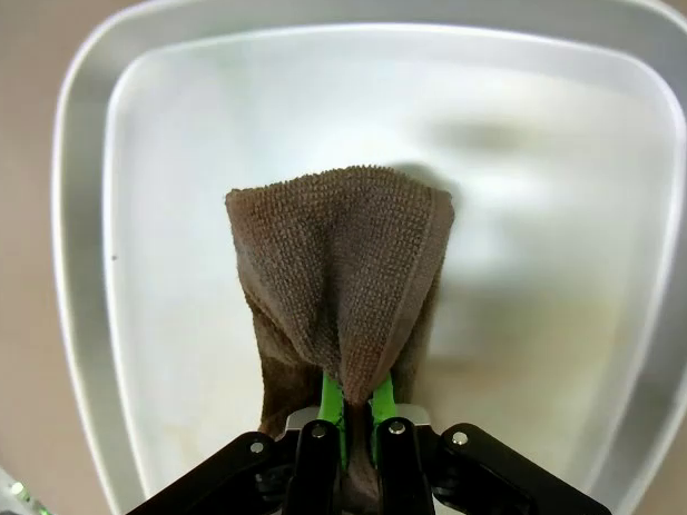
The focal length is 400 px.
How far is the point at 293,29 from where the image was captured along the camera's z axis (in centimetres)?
14.1

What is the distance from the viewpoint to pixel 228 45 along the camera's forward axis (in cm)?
15.0

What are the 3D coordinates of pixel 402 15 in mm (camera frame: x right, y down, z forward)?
(21, -87, 127)

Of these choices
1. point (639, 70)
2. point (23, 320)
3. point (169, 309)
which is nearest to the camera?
point (639, 70)

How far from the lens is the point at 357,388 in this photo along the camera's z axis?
115 mm

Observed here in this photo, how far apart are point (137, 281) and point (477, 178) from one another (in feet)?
0.54

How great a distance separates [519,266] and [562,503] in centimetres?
8.7

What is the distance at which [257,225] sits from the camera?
0.11 meters

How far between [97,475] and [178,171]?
263 mm

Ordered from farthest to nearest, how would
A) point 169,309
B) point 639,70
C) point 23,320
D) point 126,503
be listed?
point 23,320 > point 126,503 > point 169,309 > point 639,70

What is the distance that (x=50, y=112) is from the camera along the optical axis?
19.2cm

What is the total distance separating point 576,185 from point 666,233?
42 millimetres

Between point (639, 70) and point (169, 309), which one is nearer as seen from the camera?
point (639, 70)

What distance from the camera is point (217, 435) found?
0.19 metres

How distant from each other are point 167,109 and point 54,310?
16.3 cm

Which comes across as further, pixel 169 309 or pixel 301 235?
pixel 169 309

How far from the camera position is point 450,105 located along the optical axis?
0.13 metres

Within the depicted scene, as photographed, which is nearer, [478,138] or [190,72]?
[478,138]

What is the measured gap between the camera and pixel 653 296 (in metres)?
0.12

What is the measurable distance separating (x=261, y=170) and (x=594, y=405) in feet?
0.55

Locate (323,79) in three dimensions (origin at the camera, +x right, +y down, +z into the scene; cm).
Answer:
(-0.8, -6.7, 14.4)

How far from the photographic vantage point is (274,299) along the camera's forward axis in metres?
0.12

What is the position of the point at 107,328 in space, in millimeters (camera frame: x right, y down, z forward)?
(-131, 39, 198)
